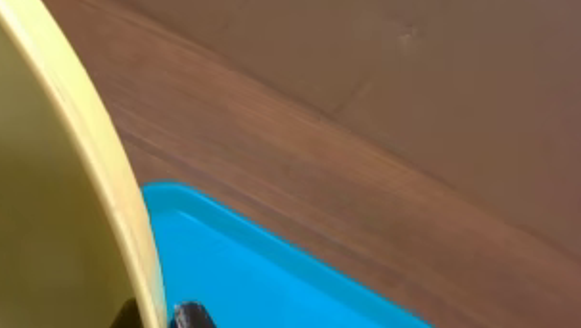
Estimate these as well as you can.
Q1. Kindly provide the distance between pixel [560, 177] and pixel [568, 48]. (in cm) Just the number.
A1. 14.8

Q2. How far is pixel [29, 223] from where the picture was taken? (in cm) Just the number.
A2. 9.8

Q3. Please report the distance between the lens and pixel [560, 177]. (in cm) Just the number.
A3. 68.7

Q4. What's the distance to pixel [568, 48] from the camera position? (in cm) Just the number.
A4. 59.5

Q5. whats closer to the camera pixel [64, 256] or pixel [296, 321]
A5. pixel [64, 256]

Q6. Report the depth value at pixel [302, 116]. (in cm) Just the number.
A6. 64.7

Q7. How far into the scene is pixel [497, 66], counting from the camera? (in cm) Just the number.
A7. 61.4

